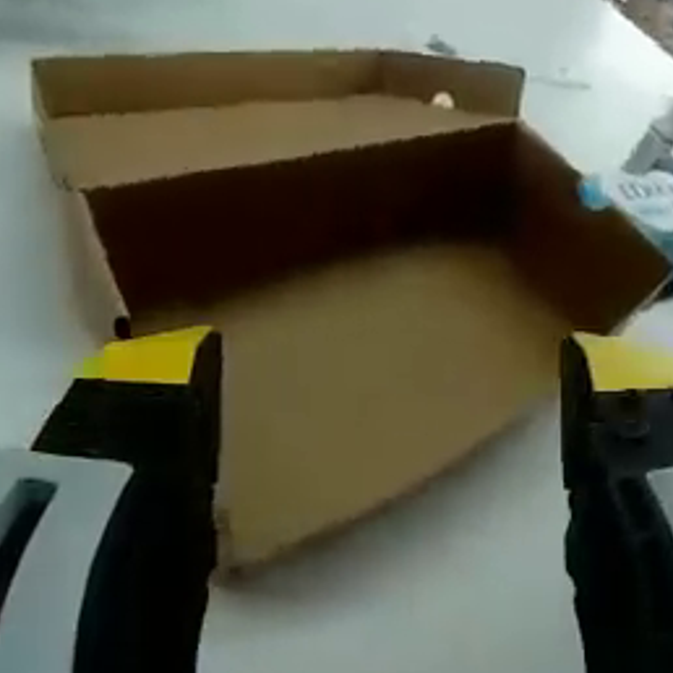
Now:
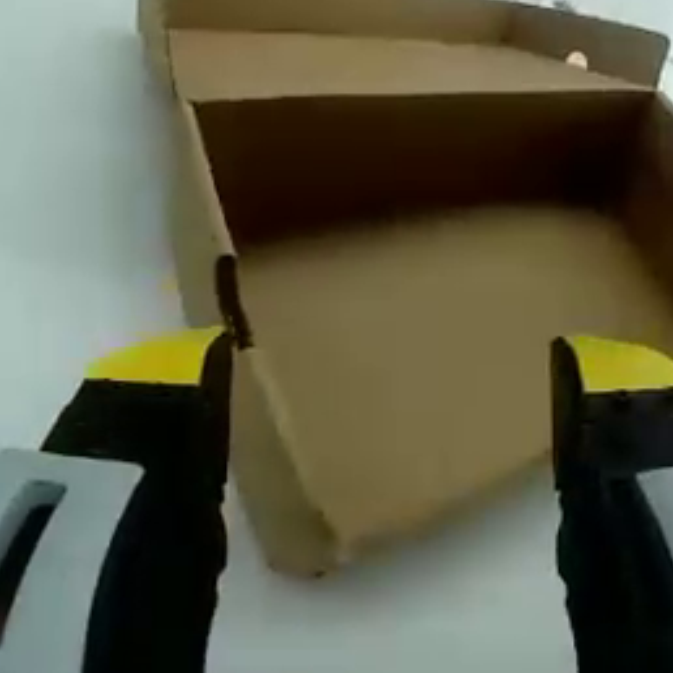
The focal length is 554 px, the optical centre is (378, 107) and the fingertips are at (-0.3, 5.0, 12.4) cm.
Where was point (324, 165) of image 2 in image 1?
[207, 233]
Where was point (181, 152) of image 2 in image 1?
[79, 237]
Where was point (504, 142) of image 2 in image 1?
[381, 189]
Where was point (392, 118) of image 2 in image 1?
[262, 185]
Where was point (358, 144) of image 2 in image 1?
[235, 211]
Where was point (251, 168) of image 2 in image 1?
[140, 247]
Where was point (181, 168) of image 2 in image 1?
[82, 251]
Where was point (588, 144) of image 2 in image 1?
[462, 180]
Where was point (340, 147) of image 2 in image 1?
[219, 216]
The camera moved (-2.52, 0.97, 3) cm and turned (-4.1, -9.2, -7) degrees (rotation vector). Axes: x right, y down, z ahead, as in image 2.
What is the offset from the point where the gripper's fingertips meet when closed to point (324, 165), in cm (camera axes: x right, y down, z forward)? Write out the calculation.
Same point in image 1: (207, 233)
Lens distortion: too large to triangulate
Estimated depth ≈ 24.4 cm
Right of the camera = (x - centre x) · depth / focal length = (324 - 378) · 24.4 / 554 = -2.4 cm
Down from the camera = (y - centre y) · depth / focal length = (165 - 107) · 24.4 / 554 = 2.6 cm
Offset = (right, down, depth) - fingertips = (-2.4, 2.6, 24.4) - (-0.3, 5.0, 12.4) = (-2.1, -2.4, 12.0) cm
Would closing now pinch that exact spot? no
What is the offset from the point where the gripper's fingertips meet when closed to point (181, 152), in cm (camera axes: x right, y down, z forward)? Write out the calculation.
Same point in image 1: (79, 237)
Lens distortion: too large to triangulate
Estimated depth ≈ 18.0 cm
Right of the camera ≈ -6.7 cm
Down from the camera ≈ 1.5 cm
Offset = (right, down, depth) - fingertips = (-6.7, 1.5, 18.0) - (-0.3, 5.0, 12.4) = (-6.4, -3.5, 5.6) cm
Would closing now pinch that exact spot? no
